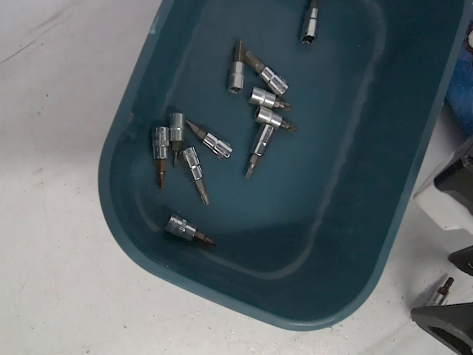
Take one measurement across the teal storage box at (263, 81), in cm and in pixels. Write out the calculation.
Real span ≈ 16.6 cm
Opposite edges: (146, 38), (427, 142)
Span in pixels = √((427 − 146)² + (142 − 38)²) = 300 px
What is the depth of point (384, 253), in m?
0.191
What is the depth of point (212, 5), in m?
0.239
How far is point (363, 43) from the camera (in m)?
0.259
